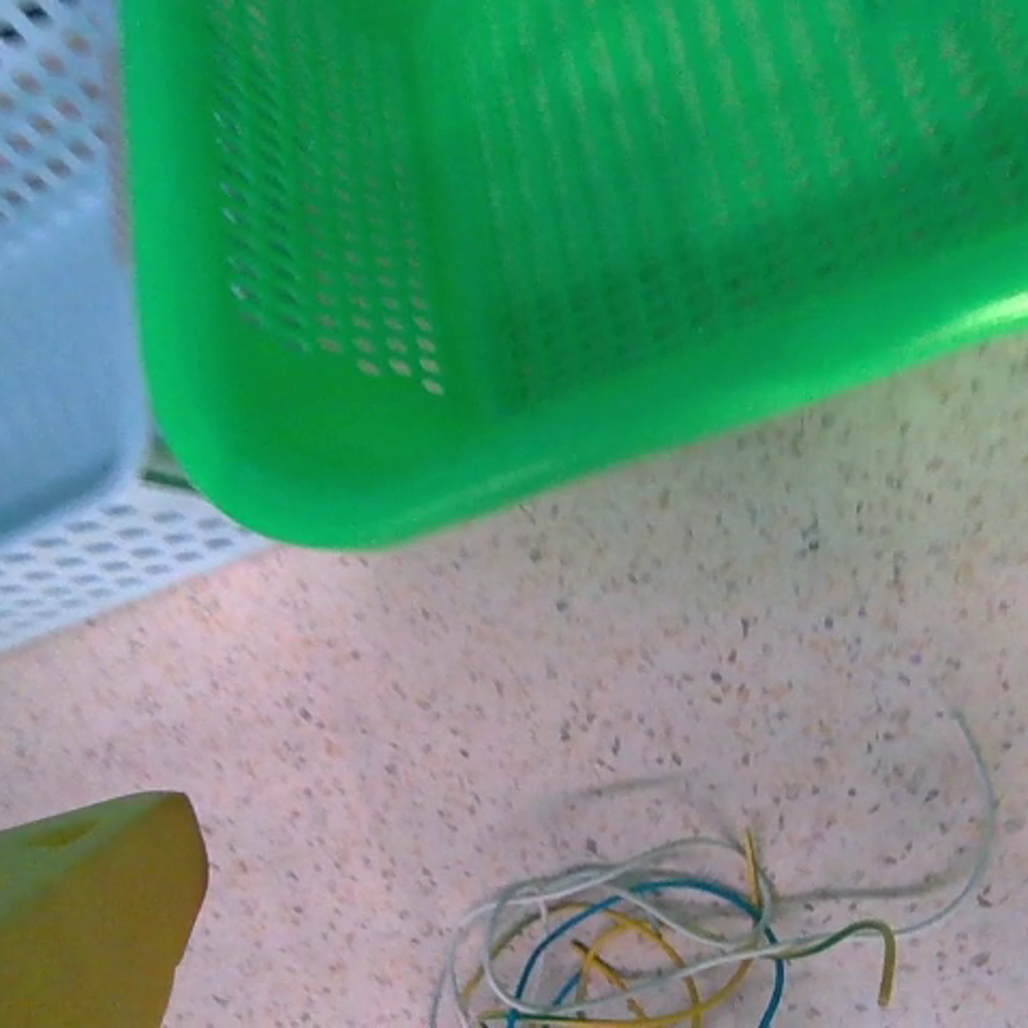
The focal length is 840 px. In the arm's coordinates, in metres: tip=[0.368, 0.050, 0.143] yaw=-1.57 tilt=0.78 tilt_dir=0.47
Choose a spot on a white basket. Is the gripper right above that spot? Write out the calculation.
White basket: pixel (108, 530)
Where the gripper would land: (828, 764)
Gap right in the picture ≈ -0.187 m
Gap up in the picture ≈ 0.064 m
Picture right, in the arm's axes = (cos(yaw), sin(yaw)) = (cos(-1.57), sin(-1.57)) = (0.001, -1.000)
Picture up, in the arm's axes = (-sin(yaw), cos(yaw)) = (1.000, 0.001)
Move = gap right × picture right + gap up × picture up = -0.187 × (0.001, -1.000) + 0.064 × (1.000, 0.001) = (0.064, 0.187) m
New position = tip + move = (0.368, 0.050) + (0.064, 0.187) = (0.432, 0.237) m
Distance to move = √(0.064² + 0.187²) = 0.198 m
Lined up (within 0.02 m)? 0.198 ≥ 0.02, so no
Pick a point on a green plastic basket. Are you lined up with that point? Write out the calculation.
Green plastic basket: pixel (478, 251)
Where the gripper would land: (828, 764)
Gap right in the picture ≈ -0.101 m
Gap up in the picture ≈ 0.159 m
Picture right, in the arm's axes = (cos(yaw), sin(yaw)) = (cos(-1.57), sin(-1.57)) = (0.001, -1.000)
Picture up, in the arm's axes = (-sin(yaw), cos(yaw)) = (1.000, 0.001)
Move = gap right × picture right + gap up × picture up = -0.101 × (0.001, -1.000) + 0.159 × (1.000, 0.001) = (0.159, 0.101) m
New position = tip + move = (0.368, 0.050) + (0.159, 0.101) = (0.527, 0.151) m
Distance to move = √(0.159² + 0.101²) = 0.188 m
Lined up (within 0.02 m)? 0.188 ≥ 0.02, so no
